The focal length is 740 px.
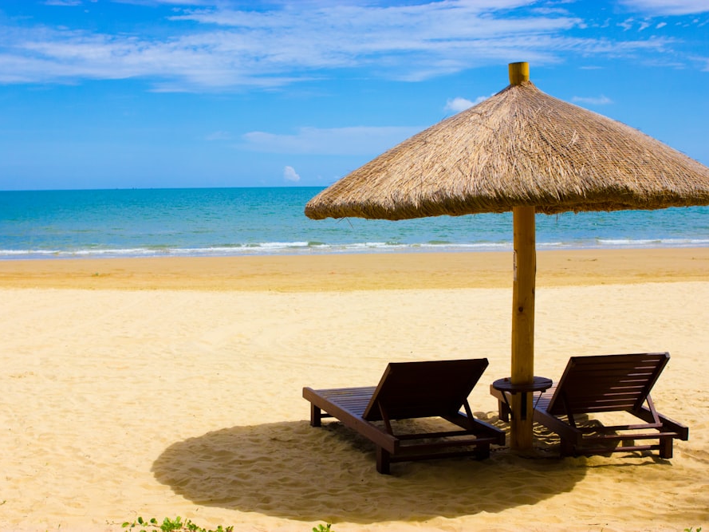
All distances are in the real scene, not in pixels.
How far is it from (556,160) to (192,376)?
15.5ft

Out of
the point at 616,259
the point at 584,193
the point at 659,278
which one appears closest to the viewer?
the point at 584,193

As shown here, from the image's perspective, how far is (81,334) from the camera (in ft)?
31.4

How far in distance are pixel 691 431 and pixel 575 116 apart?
8.55 ft

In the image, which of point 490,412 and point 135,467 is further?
point 490,412

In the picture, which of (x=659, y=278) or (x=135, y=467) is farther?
(x=659, y=278)

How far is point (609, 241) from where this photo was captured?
1131 inches

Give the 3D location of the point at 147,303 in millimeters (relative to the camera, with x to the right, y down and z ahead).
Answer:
(-3345, 605, 12034)

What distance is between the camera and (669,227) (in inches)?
1417

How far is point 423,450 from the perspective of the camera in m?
4.61

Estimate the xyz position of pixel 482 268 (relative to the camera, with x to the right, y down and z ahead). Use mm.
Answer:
(3299, 62, 19113)

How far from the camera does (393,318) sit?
1060cm

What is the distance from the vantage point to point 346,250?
2668 cm

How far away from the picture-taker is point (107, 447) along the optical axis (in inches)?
210

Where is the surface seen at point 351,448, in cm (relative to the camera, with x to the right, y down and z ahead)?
(-2, 131, 530)

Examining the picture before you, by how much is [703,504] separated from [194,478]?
9.90 feet

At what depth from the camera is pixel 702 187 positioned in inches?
168

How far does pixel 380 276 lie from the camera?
17382mm

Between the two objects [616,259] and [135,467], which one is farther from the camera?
[616,259]

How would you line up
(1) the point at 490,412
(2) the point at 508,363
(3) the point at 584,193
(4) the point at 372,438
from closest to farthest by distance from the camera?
(3) the point at 584,193
(4) the point at 372,438
(1) the point at 490,412
(2) the point at 508,363

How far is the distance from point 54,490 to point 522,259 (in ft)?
10.5

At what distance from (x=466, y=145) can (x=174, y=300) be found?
8.78m

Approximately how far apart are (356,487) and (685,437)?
2.17 metres
